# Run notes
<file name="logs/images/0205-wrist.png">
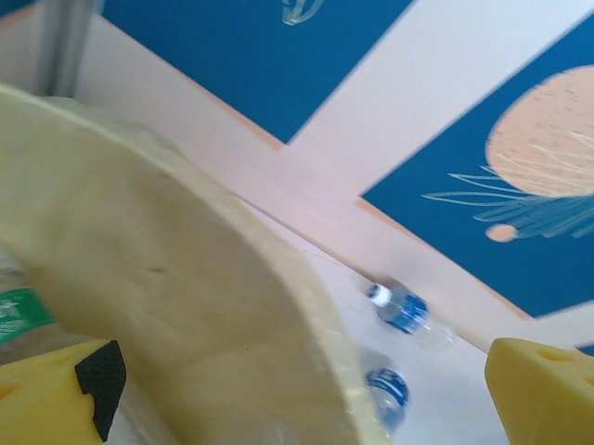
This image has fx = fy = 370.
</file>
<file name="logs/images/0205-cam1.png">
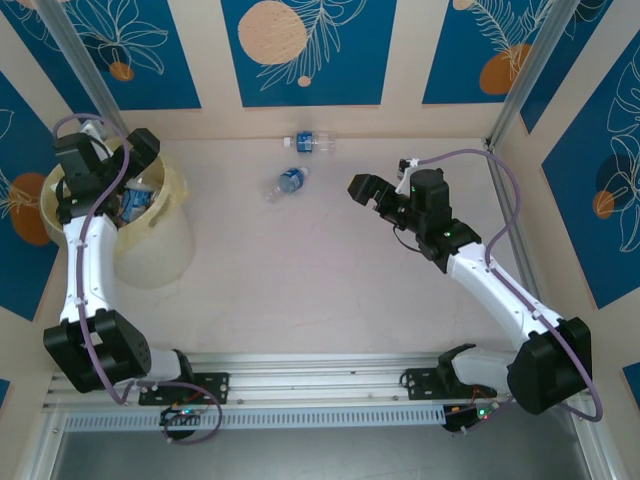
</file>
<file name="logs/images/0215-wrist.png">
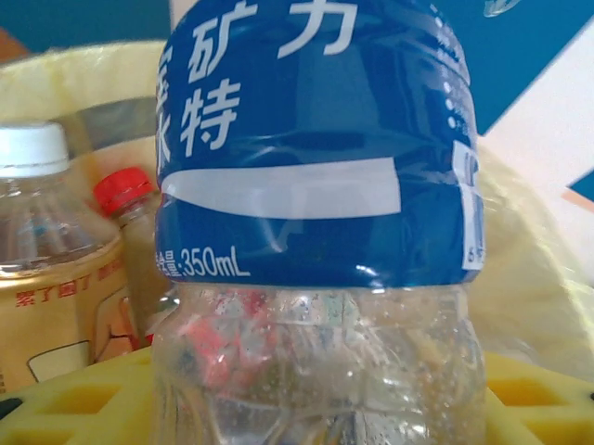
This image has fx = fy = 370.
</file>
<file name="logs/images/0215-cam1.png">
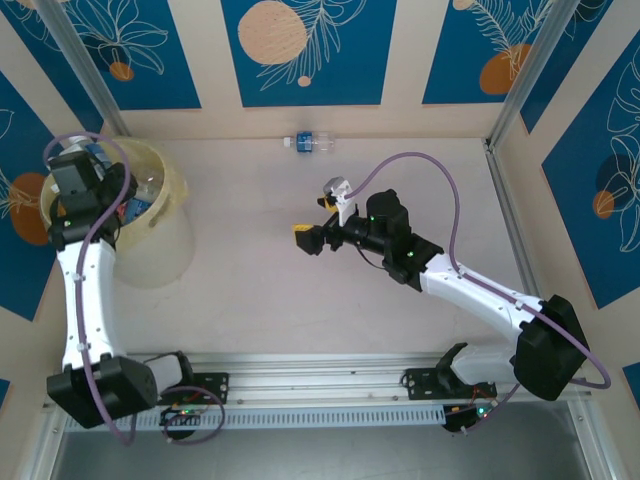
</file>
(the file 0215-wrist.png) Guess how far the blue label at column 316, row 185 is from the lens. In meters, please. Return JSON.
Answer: {"estimate_m": 0.063}
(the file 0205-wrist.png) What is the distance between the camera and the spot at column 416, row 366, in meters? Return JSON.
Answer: {"estimate_m": 0.590}
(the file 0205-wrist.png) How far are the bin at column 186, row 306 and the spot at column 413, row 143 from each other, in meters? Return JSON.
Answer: {"estimate_m": 0.354}
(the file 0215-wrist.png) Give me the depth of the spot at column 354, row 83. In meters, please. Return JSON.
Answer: {"estimate_m": 0.064}
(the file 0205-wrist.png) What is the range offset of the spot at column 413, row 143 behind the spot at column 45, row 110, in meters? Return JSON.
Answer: {"estimate_m": 0.317}
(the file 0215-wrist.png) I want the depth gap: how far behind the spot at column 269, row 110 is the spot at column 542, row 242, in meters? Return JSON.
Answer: {"estimate_m": 0.095}
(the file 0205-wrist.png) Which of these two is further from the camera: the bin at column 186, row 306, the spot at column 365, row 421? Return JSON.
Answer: {"estimate": "bin at column 186, row 306"}
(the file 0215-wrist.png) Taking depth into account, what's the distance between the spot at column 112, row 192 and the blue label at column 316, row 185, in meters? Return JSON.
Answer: {"estimate_m": 0.154}
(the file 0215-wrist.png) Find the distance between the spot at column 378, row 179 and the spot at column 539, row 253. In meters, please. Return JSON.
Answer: {"estimate_m": 0.139}
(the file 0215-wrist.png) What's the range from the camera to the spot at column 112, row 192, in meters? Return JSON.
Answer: {"estimate_m": 0.183}
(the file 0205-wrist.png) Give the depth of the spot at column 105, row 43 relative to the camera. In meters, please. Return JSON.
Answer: {"estimate_m": 0.412}
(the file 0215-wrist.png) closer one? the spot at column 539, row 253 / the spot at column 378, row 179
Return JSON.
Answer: {"estimate": "spot at column 378, row 179"}
